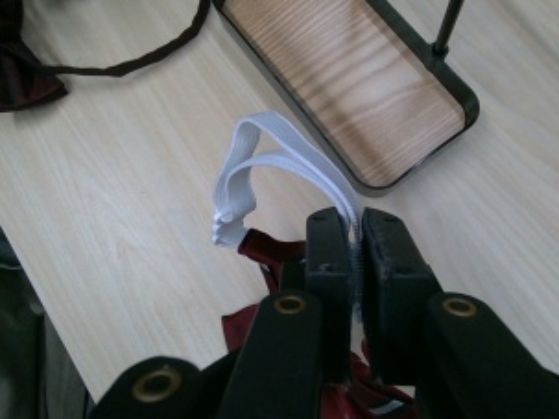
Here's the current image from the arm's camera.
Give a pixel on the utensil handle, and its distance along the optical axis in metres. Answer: There isn't a utensil handle in this view.
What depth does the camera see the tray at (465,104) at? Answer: It's 0.268 m away.
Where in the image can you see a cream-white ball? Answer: I don't see any cream-white ball in this image.
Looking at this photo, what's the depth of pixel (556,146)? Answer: Its depth is about 0.270 m.
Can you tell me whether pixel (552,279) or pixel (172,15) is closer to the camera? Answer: That's pixel (552,279).
